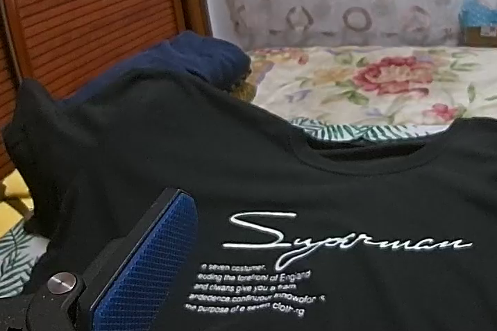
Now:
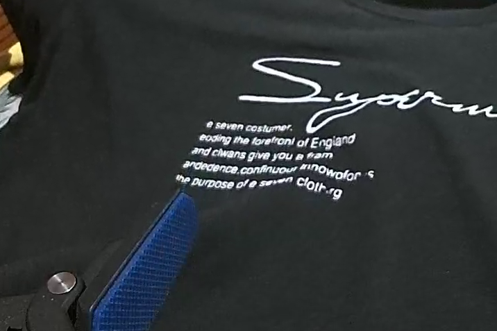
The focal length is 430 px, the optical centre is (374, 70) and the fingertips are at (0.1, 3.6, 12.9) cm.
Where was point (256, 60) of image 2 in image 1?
[232, 215]
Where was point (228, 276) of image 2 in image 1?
out of view
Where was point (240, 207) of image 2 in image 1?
[235, 324]
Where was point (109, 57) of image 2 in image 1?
[119, 216]
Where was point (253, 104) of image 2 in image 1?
[234, 250]
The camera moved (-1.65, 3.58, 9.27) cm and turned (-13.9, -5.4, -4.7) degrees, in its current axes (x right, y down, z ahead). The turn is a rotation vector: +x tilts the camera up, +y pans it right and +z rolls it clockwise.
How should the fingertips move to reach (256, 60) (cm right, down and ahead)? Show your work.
Same point in image 1: (232, 215)
Lens distortion: too large to triangulate
Estimated depth ≈ 27.7 cm
Right of the camera ≈ -7.8 cm
Down from the camera ≈ -0.6 cm
From the fingertips = (right, down, depth) - fingertips = (-7.8, -0.6, 27.7) - (0.1, 3.6, 12.9) = (-7.9, -4.2, 14.8) cm
Between the fingers? no
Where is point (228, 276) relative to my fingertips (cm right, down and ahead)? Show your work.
Same point in image 1: out of view, so can't triangulate
Estimated depth ≈ 14.9 cm
Right of the camera ≈ -5.8 cm
Down from the camera ≈ 8.2 cm
From the fingertips = (right, down, depth) - fingertips = (-5.8, 8.2, 14.9) - (0.1, 3.6, 12.9) = (-5.9, 4.6, 2.0) cm
Between the fingers? no
